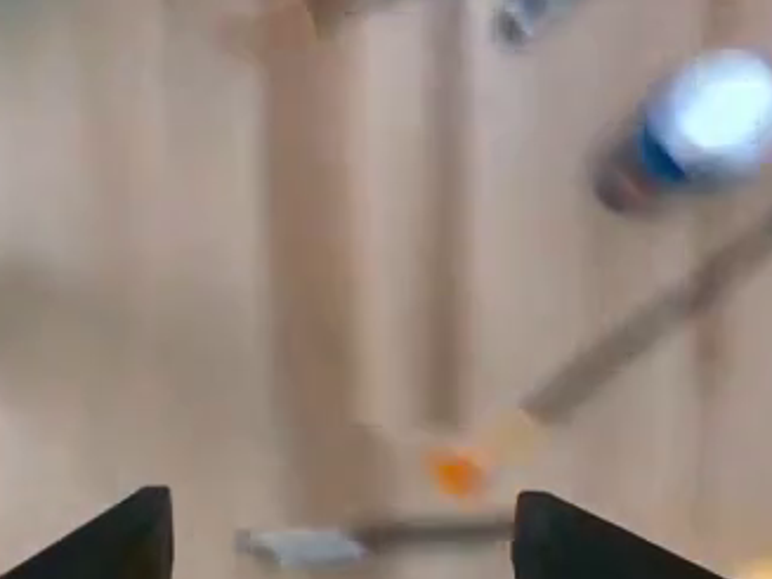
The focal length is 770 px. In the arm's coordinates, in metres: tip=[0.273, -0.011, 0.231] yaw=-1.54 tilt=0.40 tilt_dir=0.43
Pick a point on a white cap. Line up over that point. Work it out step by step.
White cap: pixel (723, 107)
Where the gripper would land: (387, 460)
Offset right in the image ≈ 0.098 m
Offset up in the image ≈ 0.105 m
Image right, in the arm's axes = (cos(yaw), sin(yaw)) = (cos(-1.54), sin(-1.54)) = (0.031, -1.000)
Image up, in the arm's axes = (-sin(yaw), cos(yaw)) = (1.000, 0.031)
Move = offset right * image right + offset up * image up = 0.098 * (0.031, -1.000) + 0.105 * (1.000, 0.031) = (0.108, -0.095) m
Goal = tip + move = (0.273, -0.011) + (0.108, -0.095) = (0.381, -0.106) m
Length of the move = sqrt(0.108^2 + (-0.095)^2) = 0.144 m
Lined up before moving (within 0.02 m)? 0.144 >= 0.02, so no
